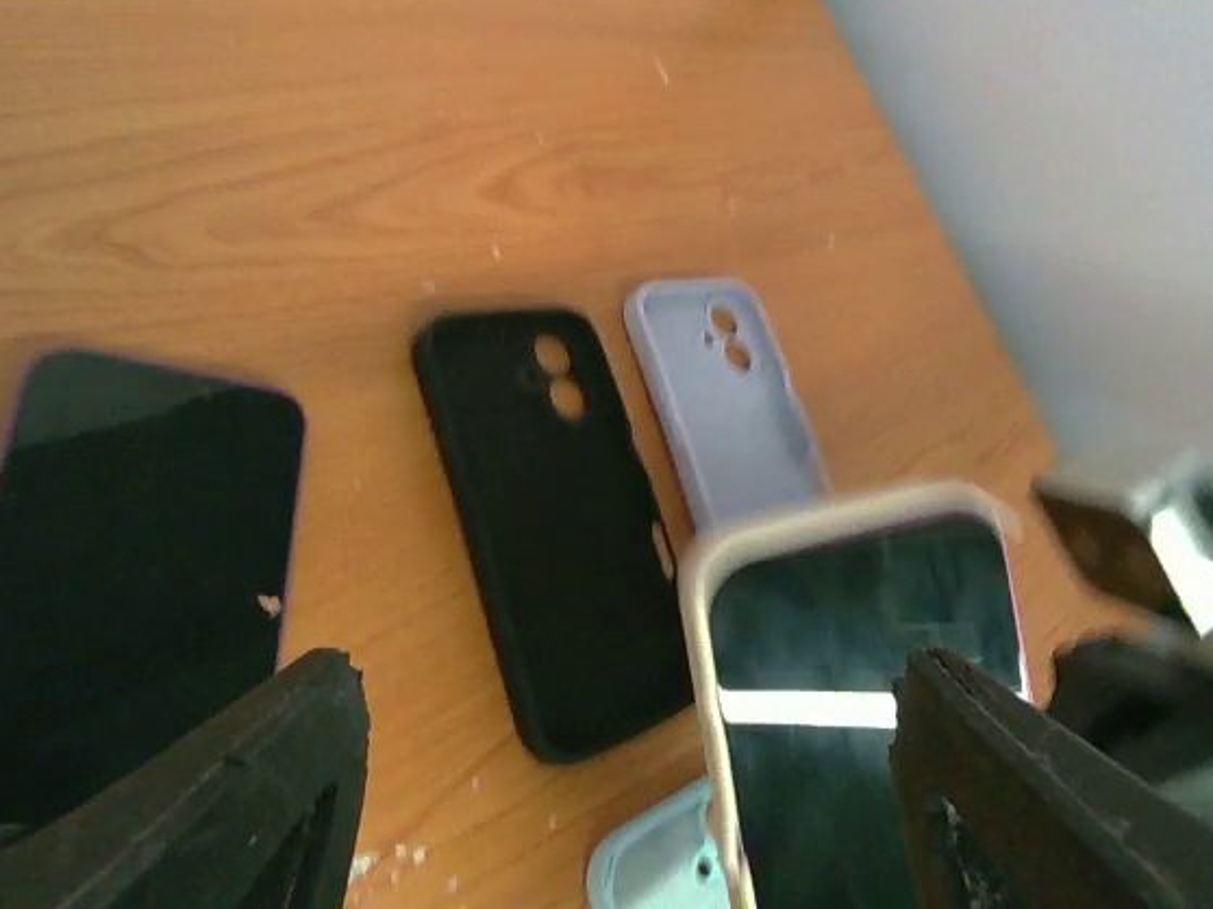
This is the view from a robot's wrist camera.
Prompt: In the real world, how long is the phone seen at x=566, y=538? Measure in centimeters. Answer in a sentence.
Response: Tip to tip, the phone seen at x=566, y=538 measures about 15.1 centimeters.

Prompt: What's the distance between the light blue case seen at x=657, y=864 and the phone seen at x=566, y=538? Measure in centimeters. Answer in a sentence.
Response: In the real scene, the light blue case seen at x=657, y=864 and the phone seen at x=566, y=538 are separated by 10.7 centimeters, point to point.

